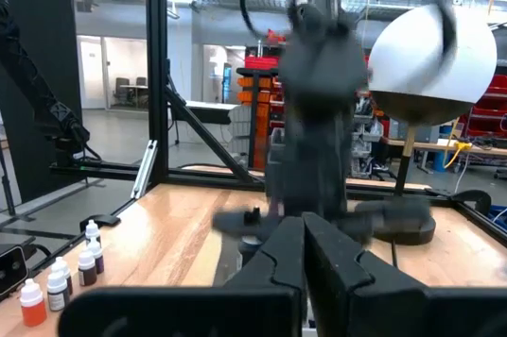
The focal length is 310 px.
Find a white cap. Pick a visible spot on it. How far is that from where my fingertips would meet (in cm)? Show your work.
Where the fingertips would meet: at (303, 223), depth ≈ 10.9 cm
White cap: at (31, 296), depth ≈ 30.7 cm
Ahead = object depth - fingertip depth = 30.7 - 10.9 = 19.8 cm
Right of the fingertips ≈ -25.4 cm
Down from the fingertips ≈ 10.8 cm
Total distance = √(ahead² + right² + down²) = √(19.8² + (-25.4)² + 10.8²) = 34.0 cm
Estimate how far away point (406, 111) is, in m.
0.516
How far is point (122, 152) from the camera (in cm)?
321.1
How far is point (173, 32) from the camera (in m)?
4.537
